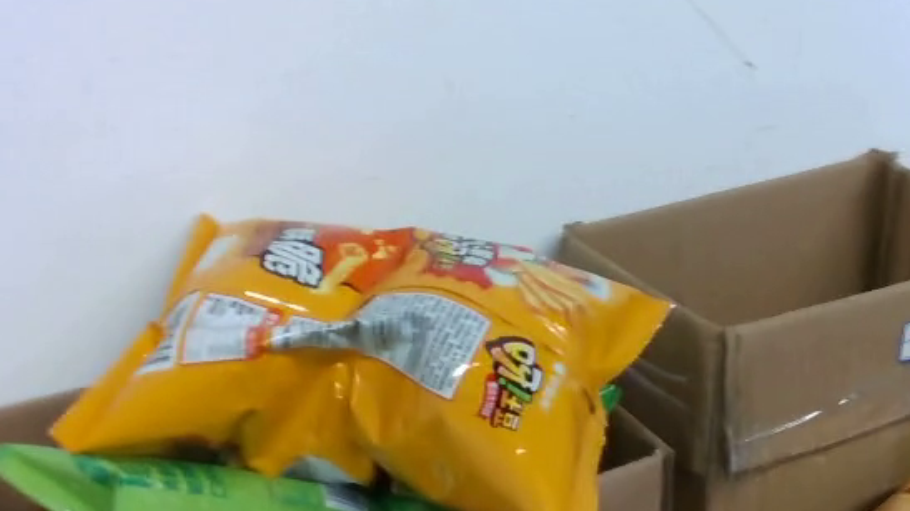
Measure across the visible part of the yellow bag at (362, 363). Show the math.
Actual size ≈ 12.4 cm
Endpoints: (342, 470), (387, 230)
Size in the image = √((387 - 342)² + (470 - 230)²) = 244 px
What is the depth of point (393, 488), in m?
0.491
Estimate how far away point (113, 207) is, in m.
0.540
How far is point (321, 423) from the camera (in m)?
0.455
